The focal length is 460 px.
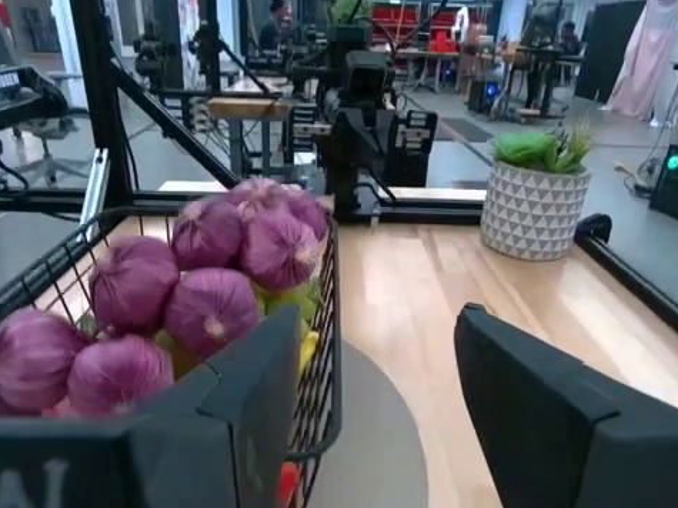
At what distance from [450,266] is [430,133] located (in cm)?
17.9

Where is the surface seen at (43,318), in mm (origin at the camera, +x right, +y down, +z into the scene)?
(-144, 32, 224)

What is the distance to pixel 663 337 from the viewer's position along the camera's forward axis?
49.4 cm

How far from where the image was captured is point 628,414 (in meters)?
0.061

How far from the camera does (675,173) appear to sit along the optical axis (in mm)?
3328

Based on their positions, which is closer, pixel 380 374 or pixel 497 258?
pixel 380 374

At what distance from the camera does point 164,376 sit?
0.226 metres

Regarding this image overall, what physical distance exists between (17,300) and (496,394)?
0.579 meters

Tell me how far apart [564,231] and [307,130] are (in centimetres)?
37.8

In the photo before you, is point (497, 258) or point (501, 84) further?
point (501, 84)

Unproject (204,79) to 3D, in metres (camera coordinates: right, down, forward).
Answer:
(-0.701, -0.914, 2.396)

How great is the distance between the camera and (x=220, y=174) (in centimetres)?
74.1

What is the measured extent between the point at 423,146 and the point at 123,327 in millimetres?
455

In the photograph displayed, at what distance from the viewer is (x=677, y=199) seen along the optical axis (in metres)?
3.331

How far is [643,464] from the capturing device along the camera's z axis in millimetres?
53

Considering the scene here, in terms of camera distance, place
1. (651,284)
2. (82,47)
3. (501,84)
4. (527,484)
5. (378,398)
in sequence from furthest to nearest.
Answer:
(501,84), (82,47), (651,284), (378,398), (527,484)

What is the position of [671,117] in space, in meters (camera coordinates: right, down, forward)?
(3.352, -1.374, 4.613)

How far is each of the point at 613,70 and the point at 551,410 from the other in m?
6.368

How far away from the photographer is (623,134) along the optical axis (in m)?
5.052

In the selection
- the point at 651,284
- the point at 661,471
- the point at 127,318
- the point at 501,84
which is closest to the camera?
the point at 661,471

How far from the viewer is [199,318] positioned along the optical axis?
239 millimetres

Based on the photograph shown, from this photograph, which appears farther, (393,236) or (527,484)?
(393,236)

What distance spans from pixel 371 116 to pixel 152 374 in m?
0.413
